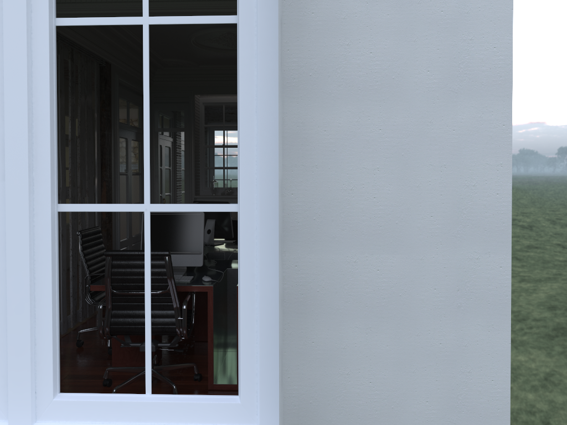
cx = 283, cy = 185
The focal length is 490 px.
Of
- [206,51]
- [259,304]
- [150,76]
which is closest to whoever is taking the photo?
[259,304]

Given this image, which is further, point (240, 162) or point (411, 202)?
point (411, 202)

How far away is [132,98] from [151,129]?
0.71 m

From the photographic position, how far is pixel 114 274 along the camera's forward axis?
3169 mm

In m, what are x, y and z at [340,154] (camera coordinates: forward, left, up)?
(1.51, -0.18, 0.10)

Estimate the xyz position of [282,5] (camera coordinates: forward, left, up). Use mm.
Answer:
(1491, 4, 547)

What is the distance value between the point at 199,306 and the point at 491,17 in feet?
11.9

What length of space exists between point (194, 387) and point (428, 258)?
2.54 metres

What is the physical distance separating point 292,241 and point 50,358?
0.79 metres

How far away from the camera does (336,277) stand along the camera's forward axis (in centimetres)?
152

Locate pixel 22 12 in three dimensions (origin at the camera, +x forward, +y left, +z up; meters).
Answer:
(1.40, 0.75, 0.49)

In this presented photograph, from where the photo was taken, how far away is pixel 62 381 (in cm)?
357

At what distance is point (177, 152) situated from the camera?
28.2ft

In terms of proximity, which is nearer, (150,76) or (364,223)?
(364,223)

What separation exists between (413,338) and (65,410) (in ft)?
3.49

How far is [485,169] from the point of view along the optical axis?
150 cm

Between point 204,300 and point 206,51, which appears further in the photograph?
point 206,51

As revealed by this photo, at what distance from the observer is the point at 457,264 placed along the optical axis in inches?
59.3

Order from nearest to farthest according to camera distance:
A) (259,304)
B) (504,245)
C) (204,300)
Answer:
(259,304), (504,245), (204,300)

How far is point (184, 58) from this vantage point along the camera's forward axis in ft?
20.7

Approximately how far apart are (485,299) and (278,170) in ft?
2.56

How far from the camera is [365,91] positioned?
1507 mm

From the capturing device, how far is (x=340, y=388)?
1.53 m
